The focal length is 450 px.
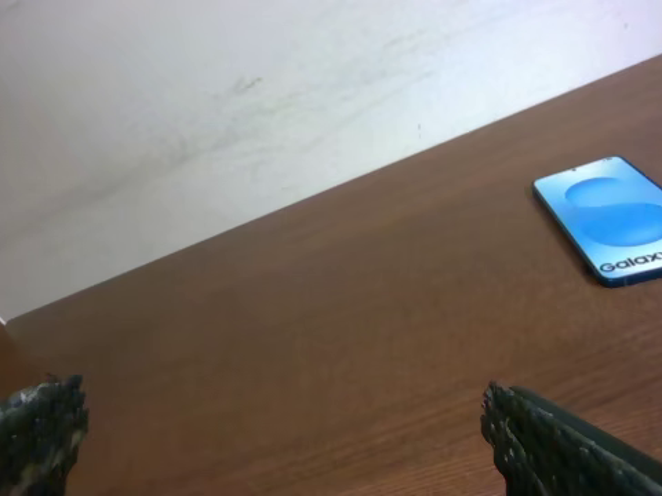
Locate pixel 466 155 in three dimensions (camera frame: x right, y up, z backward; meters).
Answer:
(0.163, 0.113, -0.557)

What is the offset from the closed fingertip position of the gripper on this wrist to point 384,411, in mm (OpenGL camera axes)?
(43, -73, -201)

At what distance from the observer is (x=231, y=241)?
605mm

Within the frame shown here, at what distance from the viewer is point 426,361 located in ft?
1.046

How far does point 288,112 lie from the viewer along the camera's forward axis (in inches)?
22.58

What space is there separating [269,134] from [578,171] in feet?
1.160

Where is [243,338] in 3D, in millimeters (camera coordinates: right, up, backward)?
(-83, -85, -414)

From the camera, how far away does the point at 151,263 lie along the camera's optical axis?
2.117 feet

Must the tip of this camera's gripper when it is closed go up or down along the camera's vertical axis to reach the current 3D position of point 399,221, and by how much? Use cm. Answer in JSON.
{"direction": "up", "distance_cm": 6.3}

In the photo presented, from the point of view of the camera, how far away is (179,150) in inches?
22.88

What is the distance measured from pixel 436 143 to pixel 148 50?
38.6cm

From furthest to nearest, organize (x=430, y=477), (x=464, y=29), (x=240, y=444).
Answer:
(x=464, y=29), (x=240, y=444), (x=430, y=477)

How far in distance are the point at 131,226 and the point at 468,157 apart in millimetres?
465

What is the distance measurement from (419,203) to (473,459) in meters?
0.303

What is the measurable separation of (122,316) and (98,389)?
129mm

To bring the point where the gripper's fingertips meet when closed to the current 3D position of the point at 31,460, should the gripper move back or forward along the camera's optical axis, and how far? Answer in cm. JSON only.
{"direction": "back", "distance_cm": 1.9}

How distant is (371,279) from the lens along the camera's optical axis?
1.383ft

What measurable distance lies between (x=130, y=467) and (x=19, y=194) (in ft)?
1.478

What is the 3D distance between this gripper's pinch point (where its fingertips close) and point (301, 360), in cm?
27.6

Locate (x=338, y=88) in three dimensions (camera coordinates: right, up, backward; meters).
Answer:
(0.008, 0.201, -0.566)

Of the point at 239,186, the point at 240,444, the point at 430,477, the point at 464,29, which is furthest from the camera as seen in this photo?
the point at 239,186

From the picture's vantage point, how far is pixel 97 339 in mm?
515

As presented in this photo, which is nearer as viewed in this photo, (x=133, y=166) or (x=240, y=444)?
(x=240, y=444)

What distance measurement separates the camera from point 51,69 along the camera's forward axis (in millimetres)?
517

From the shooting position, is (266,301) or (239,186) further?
(239,186)

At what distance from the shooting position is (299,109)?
1.880 feet

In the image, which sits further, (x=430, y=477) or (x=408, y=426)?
(x=408, y=426)
